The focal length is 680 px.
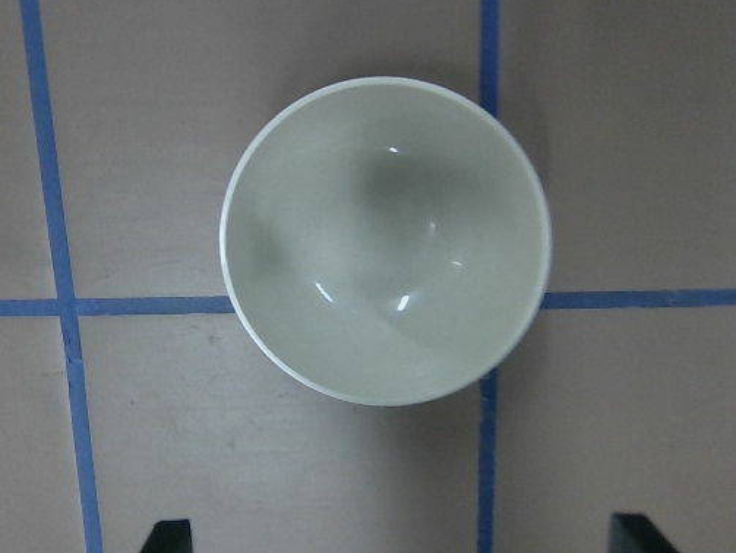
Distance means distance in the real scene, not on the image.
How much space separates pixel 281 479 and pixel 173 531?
11.05 inches

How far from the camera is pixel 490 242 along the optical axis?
0.36m

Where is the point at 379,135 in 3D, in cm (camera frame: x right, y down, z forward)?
(0.6, -7.5, 36.4)

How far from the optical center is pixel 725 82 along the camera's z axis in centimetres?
37.0

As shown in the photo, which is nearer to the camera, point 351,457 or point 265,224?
point 265,224

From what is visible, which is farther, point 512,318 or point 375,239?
point 375,239

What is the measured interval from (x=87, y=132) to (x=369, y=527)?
0.28 meters

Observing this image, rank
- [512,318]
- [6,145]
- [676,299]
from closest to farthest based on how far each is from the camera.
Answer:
[512,318], [6,145], [676,299]

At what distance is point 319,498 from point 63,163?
0.24m

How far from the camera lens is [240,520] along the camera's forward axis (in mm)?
411

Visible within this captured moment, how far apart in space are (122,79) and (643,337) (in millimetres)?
323

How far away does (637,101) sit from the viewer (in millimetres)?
370

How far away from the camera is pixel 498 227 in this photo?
348 millimetres

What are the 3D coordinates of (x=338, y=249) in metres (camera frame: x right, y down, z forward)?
(-0.017, -0.015, 0.381)

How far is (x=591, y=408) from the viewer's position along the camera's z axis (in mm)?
405

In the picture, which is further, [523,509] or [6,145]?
[523,509]

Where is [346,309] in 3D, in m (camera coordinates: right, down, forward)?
(-0.013, 0.019, 0.387)

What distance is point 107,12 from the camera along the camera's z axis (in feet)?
1.15

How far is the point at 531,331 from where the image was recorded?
0.40 m

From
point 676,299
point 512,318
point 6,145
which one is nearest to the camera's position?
point 512,318

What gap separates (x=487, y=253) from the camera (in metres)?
0.36

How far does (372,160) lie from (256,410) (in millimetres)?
160

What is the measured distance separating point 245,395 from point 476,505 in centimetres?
15.7
